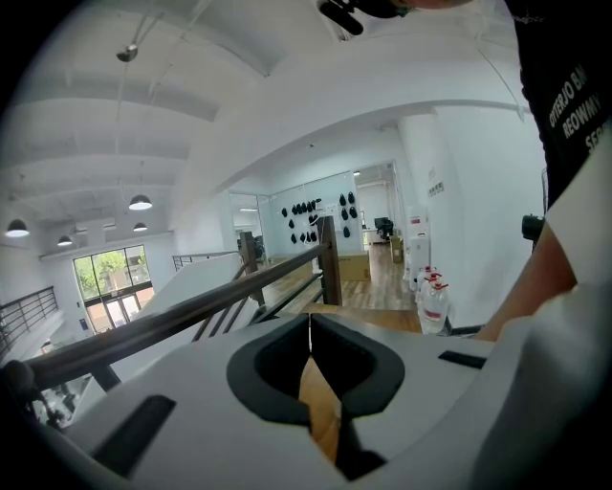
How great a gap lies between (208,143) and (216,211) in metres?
1.364

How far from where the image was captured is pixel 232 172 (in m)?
1.859

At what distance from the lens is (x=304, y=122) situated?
121.6 centimetres

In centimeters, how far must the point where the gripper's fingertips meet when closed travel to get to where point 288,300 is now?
76.1

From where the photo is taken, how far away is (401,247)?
3250 millimetres

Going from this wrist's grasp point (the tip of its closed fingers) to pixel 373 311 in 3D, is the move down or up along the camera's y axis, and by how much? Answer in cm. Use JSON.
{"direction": "down", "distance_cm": 28.1}

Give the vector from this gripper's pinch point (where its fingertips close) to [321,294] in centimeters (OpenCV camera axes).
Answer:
(11.4, 37.6, 108.1)

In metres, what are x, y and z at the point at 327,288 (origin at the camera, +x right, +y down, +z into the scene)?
(0.202, 0.448, 1.409)

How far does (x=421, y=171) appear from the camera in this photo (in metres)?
1.646

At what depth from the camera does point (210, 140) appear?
206.6cm

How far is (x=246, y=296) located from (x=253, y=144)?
1876mm

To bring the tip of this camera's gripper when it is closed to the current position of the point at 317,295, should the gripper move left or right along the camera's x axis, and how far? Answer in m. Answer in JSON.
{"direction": "right", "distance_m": 0.078}

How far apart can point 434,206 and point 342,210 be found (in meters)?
1.883

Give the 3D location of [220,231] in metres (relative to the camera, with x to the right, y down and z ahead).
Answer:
(-1.783, -0.267, 2.694)

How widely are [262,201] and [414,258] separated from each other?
148.09 inches

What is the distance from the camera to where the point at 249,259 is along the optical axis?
214.9 cm

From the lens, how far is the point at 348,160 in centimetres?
285.2

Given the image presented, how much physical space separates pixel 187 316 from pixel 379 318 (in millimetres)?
750

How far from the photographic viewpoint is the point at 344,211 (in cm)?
308.1

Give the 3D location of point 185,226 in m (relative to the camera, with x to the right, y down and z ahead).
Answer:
(-3.592, -0.527, 3.522)

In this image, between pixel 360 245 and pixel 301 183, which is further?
pixel 301 183

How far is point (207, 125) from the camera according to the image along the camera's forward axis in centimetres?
205.2

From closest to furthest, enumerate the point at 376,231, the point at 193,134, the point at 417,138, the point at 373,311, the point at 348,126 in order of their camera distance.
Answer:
the point at 373,311 → the point at 348,126 → the point at 417,138 → the point at 193,134 → the point at 376,231

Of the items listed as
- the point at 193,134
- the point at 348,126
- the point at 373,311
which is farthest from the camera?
the point at 193,134

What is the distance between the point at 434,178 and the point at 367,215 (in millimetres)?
4712

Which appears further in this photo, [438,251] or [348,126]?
[438,251]

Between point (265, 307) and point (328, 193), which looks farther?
point (328, 193)
